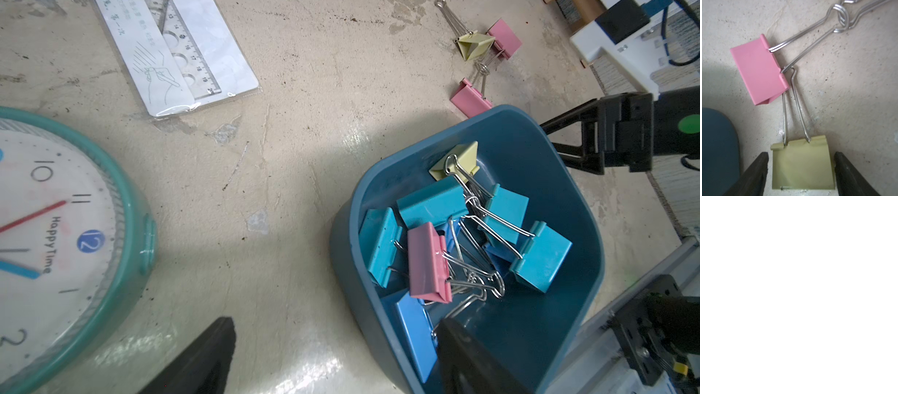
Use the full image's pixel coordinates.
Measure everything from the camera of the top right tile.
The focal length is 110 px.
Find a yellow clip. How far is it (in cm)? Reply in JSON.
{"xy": [802, 167], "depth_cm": 8.8}
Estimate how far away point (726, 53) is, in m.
0.126
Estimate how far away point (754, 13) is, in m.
0.113
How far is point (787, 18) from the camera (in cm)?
10.3
